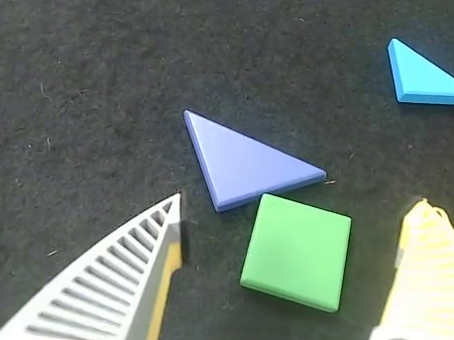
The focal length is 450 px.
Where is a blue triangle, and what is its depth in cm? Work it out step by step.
Position in the image: (421, 76)
Edges: (411, 103), (436, 65)
Apparent size = sqrt((436 - 411)**2 + (103 - 65)**2) = 45 px
Actual size ~ 2.2 cm
Depth = focal length * actual size / apparent size = 450 * 2.2 / 45 = 22.0 cm
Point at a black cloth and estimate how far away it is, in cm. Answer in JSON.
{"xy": [52, 14], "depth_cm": 23.4}
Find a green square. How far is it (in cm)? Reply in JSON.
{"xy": [296, 253], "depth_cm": 16.3}
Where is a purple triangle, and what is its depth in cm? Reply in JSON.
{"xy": [244, 163], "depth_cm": 18.3}
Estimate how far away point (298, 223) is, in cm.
16.8
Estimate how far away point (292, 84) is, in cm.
21.3
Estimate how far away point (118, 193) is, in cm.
18.4
